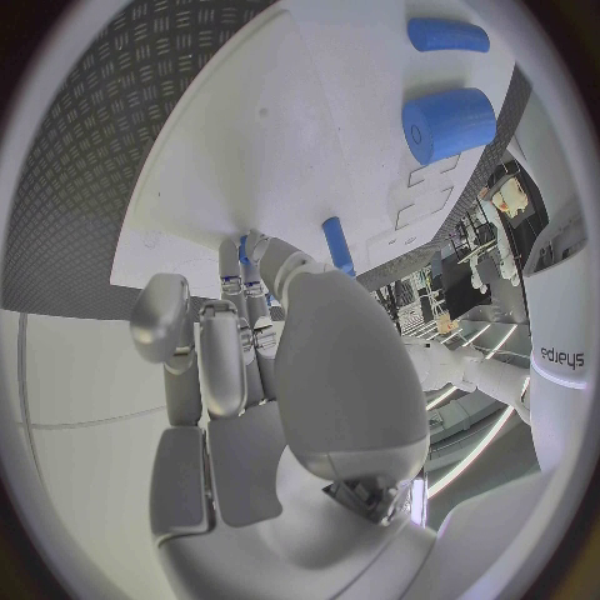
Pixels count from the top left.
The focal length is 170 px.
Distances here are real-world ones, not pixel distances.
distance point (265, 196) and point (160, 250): about 4.0 inches
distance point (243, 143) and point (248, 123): about 0.4 inches
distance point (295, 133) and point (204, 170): about 2.1 inches
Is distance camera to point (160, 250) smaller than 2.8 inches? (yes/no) no
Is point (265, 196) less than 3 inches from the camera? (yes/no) no
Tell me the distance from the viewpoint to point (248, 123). about 2.5 inches
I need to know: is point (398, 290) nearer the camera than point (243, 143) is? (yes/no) no
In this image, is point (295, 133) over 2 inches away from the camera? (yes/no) yes
